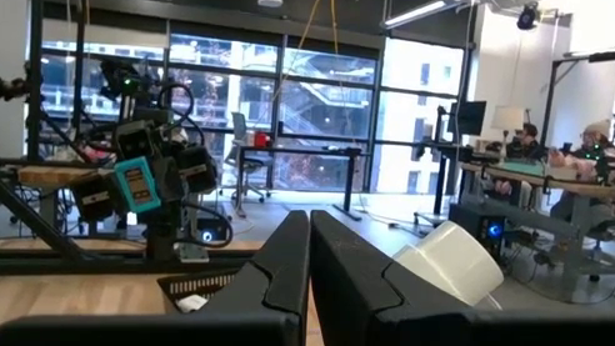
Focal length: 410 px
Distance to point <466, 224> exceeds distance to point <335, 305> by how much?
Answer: 130.7 inches
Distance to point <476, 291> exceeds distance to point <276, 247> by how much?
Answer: 15.3 inches
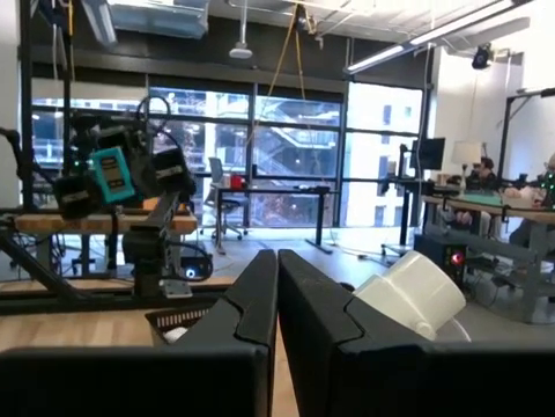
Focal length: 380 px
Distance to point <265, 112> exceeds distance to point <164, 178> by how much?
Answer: 161.9 inches
